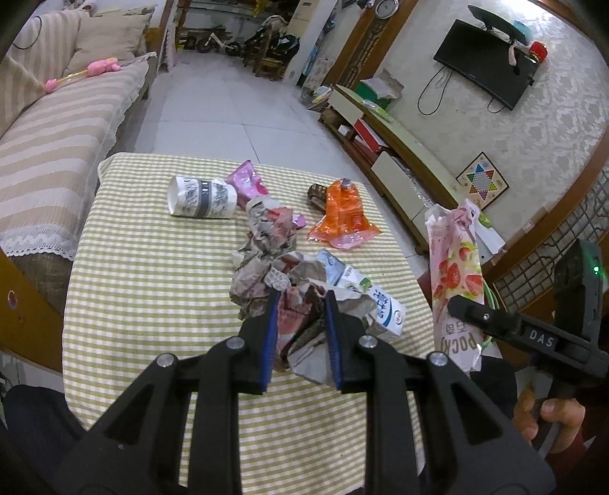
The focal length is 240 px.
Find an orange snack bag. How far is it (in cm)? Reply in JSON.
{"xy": [345, 227], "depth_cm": 36.6}
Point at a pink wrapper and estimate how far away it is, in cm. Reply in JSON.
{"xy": [455, 270], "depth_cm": 17.5}
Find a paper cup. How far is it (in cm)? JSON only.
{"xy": [193, 198], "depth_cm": 26.5}
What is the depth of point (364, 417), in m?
0.210
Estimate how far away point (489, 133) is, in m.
1.066
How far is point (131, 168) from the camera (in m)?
0.291
